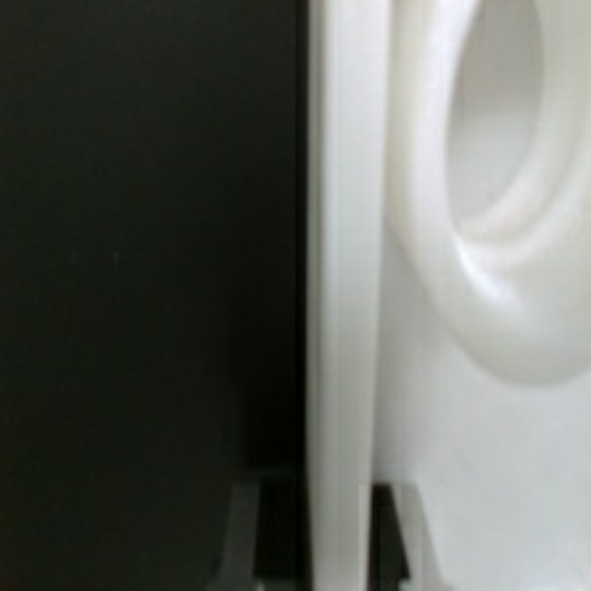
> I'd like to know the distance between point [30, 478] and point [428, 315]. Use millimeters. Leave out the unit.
90
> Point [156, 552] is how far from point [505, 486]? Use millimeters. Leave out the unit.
85
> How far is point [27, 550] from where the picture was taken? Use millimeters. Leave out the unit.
92
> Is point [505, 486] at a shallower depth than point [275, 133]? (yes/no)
No
